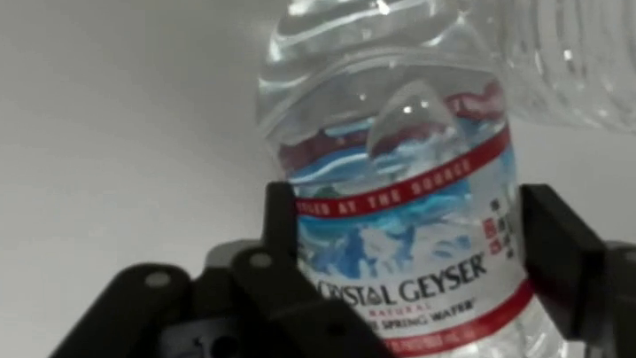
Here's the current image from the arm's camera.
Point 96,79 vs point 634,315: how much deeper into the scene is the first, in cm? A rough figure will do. 7
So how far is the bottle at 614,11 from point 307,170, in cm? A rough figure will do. 7
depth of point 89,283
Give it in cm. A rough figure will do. 18
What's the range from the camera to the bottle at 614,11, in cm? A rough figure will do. 13
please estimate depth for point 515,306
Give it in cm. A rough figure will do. 15
